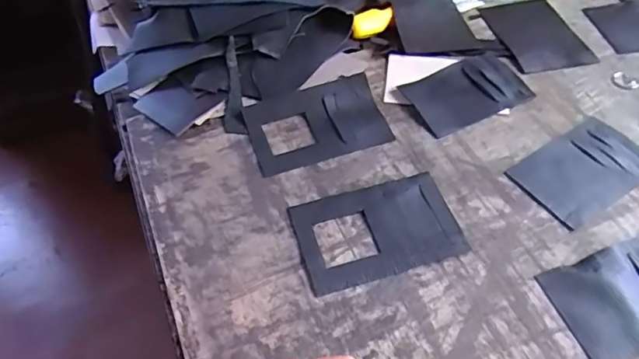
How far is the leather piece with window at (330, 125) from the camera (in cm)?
51.9
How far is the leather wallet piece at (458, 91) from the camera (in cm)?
54.4
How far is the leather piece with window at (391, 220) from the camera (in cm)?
44.3
